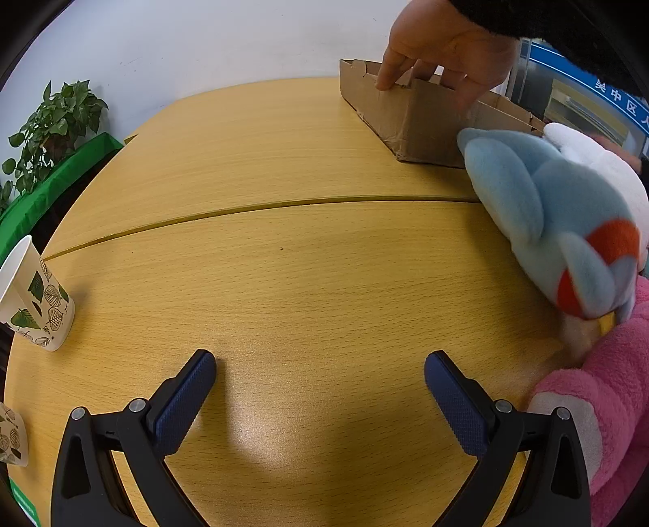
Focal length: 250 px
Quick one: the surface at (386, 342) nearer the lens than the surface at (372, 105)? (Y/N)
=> Y
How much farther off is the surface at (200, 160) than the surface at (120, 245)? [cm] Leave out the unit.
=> 7.5
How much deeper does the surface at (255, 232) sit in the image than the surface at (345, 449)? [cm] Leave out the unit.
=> 7.4
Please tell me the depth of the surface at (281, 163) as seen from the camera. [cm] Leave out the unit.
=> 21.8
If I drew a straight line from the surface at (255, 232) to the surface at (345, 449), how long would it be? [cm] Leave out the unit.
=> 14.0
